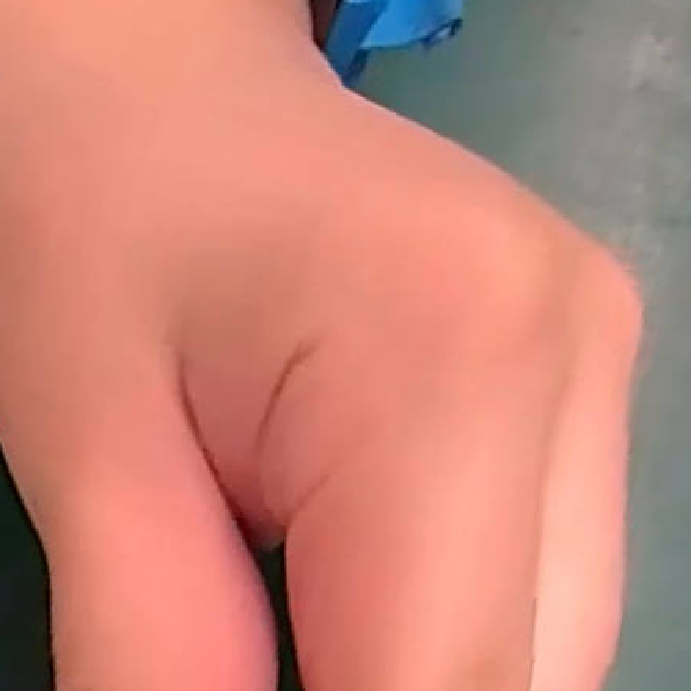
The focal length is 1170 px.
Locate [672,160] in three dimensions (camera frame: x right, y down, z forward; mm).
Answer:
(64, -36, 224)

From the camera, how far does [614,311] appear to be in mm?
112

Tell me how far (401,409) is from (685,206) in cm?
14.4

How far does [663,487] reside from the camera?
0.207 m

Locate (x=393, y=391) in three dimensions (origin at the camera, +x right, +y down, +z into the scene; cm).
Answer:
(0.4, 0.4, 9.4)

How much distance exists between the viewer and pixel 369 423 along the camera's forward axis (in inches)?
3.72

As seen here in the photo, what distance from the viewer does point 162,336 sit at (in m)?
0.105

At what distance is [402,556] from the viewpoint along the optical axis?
0.307 feet

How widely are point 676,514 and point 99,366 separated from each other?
5.12 inches

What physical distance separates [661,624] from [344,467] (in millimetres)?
124

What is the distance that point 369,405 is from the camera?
0.095m

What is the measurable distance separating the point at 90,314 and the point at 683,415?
135 millimetres

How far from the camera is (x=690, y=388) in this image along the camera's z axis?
8.35 inches

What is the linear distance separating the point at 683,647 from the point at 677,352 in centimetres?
5.3

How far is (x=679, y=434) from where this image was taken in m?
0.210

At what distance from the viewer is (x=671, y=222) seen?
0.221 m

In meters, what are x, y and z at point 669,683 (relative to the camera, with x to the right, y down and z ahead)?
(0.055, 0.058, 0.195)
